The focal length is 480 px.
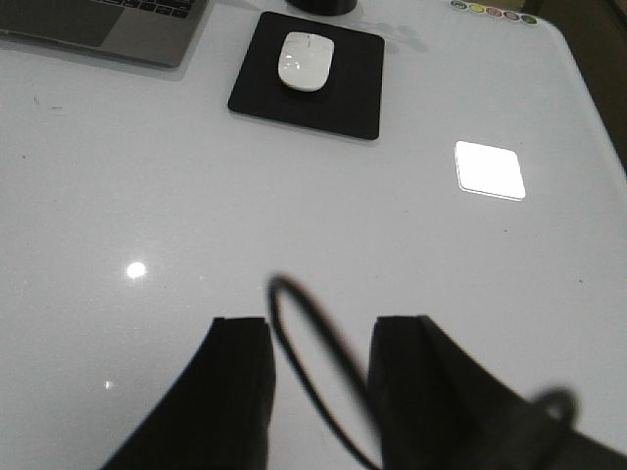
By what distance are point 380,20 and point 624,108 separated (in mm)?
708

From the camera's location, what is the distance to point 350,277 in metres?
0.40

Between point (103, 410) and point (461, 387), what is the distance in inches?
11.54

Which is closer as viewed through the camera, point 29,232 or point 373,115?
point 29,232

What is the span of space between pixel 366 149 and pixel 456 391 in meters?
0.44

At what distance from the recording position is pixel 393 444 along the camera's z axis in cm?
8.6

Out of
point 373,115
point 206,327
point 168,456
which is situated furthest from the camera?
point 373,115

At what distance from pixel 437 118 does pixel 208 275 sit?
32.8cm

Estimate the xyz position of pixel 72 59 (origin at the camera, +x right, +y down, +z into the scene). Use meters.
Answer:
(-0.250, -0.174, 0.513)

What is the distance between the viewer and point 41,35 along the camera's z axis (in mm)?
515

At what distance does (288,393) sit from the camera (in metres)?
0.34

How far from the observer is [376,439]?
1.066ft

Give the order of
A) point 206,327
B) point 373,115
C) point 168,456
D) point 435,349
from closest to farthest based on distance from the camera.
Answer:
point 168,456 < point 435,349 < point 206,327 < point 373,115

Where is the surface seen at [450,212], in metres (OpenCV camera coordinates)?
(0.135, -0.010, 0.466)

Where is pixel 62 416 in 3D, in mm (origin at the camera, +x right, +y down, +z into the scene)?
(-155, 121, 305)

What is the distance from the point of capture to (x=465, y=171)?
19.97 inches

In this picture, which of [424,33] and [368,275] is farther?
[424,33]

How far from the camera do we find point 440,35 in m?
0.67

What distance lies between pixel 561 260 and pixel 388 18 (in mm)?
412

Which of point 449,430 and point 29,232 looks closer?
point 449,430

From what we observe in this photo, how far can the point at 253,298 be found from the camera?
0.38 meters

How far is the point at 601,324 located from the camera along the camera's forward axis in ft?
1.36

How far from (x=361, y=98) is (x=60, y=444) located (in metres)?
0.43
